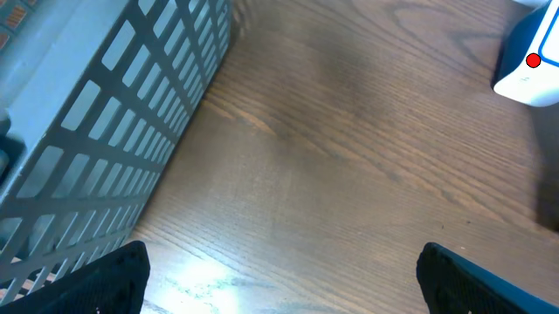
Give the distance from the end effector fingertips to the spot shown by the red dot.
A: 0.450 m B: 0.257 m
A
